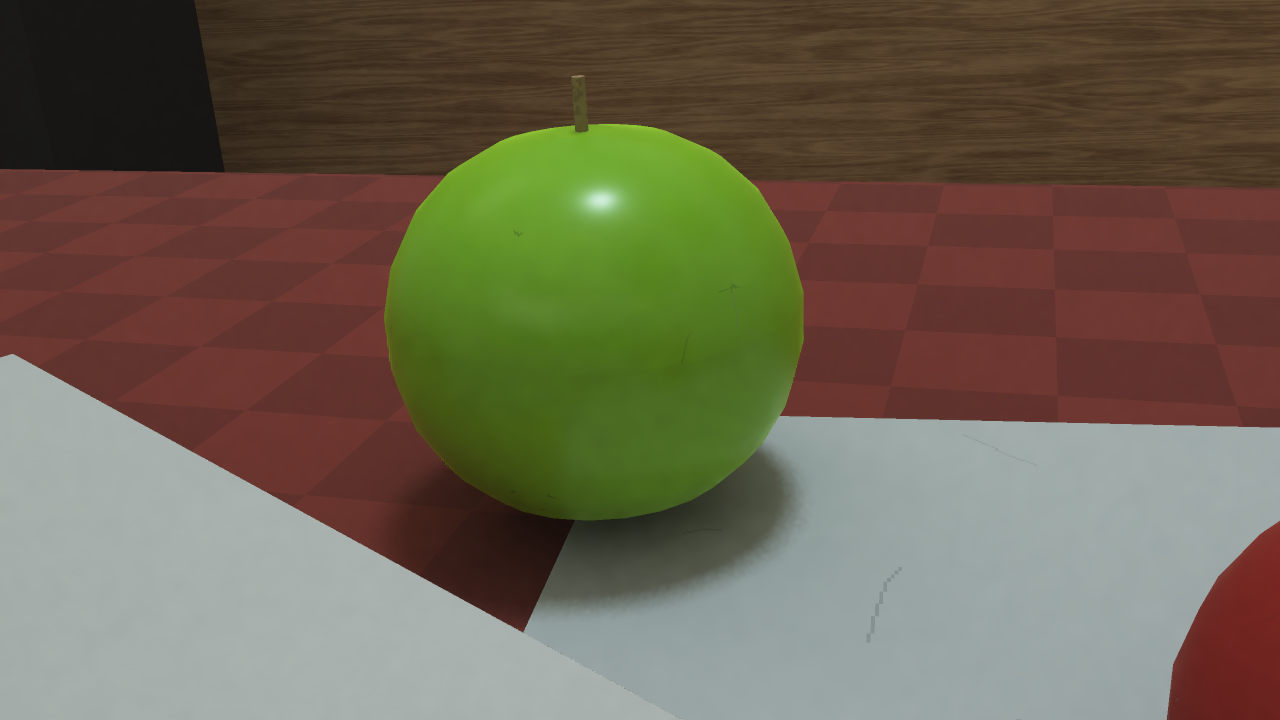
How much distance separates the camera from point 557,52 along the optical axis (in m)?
2.828

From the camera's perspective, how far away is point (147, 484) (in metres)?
0.167

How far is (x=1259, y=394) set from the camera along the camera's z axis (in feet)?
0.999

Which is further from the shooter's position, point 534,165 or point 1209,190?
point 1209,190

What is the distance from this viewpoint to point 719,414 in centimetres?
23.0

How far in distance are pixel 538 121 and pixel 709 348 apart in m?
2.730

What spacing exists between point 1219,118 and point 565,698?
9.478 ft

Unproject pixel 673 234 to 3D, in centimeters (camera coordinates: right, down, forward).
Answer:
(0.6, -2.2, 22.3)

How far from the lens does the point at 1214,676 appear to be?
5.27 inches

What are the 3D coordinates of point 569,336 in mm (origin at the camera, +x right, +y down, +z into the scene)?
(-12, -4, 218)

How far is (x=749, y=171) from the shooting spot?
2868 mm

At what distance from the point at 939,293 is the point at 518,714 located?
287 mm

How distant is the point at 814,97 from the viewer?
2788mm

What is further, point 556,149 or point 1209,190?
point 1209,190

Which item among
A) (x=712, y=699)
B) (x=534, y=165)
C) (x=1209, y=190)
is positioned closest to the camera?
(x=712, y=699)

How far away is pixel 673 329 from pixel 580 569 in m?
0.053

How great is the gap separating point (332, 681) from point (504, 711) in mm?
18

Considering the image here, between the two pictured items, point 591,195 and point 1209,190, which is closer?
point 591,195

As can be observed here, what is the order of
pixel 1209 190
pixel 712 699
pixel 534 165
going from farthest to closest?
pixel 1209 190 > pixel 534 165 > pixel 712 699

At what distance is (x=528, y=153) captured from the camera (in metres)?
0.237

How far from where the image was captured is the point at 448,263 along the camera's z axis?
228 millimetres

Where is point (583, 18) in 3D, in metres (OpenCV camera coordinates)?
(-0.121, -0.734, 2.793)

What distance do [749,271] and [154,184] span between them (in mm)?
418
